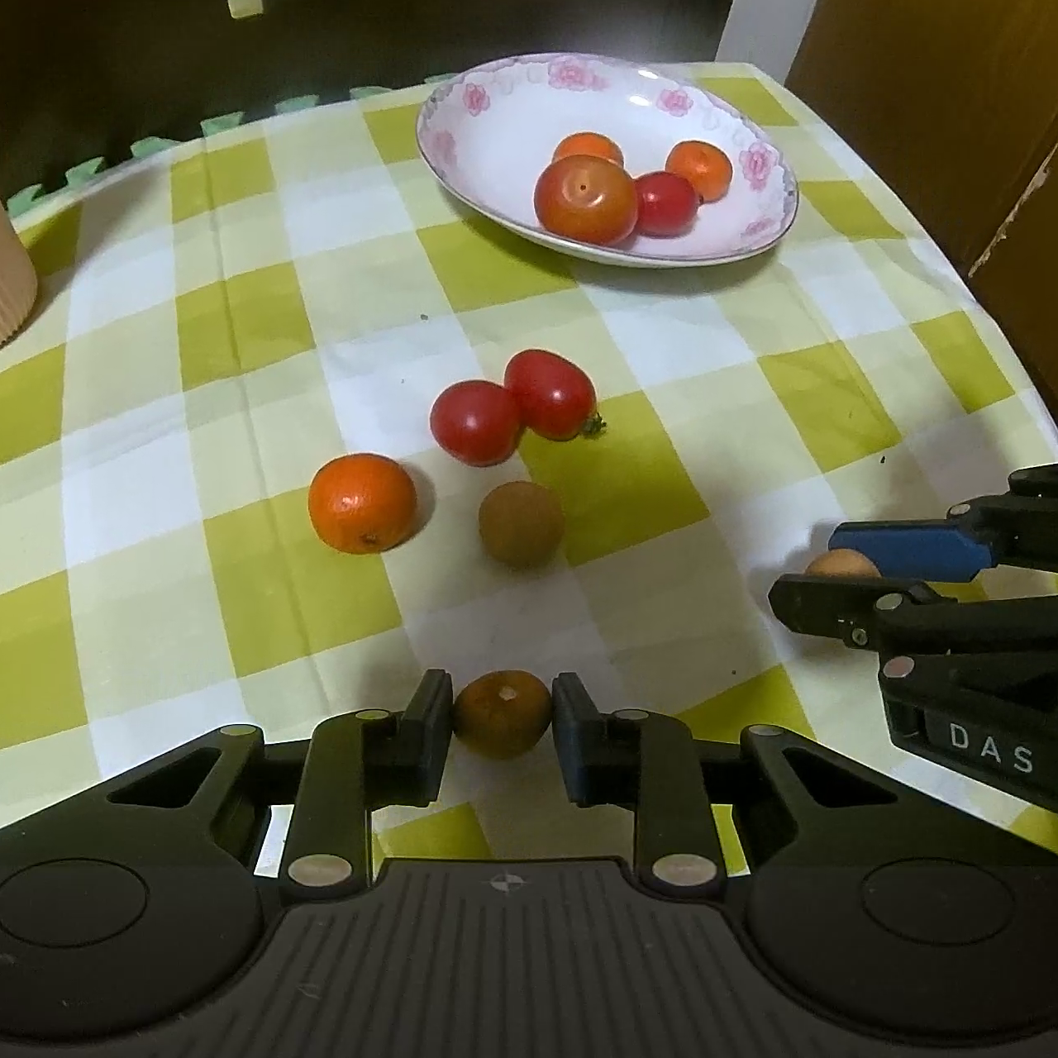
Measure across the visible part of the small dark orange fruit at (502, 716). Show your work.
Real size: about 2.2 cm
Edges: (502, 670), (502, 760)
Apparent size = 760 - 670 = 90 px
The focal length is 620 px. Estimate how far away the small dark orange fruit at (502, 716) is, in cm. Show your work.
Distance from the camera = focal length * real size / apparent size = 620 * 2.2 / 90 = 15.2 cm
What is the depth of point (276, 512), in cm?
19.5
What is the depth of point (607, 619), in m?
0.19
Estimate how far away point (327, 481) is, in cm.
17.3
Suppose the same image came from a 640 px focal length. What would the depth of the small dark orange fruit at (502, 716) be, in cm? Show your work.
Distance from the camera = focal length * real size / apparent size = 640 * 2.2 / 90 = 15.6 cm
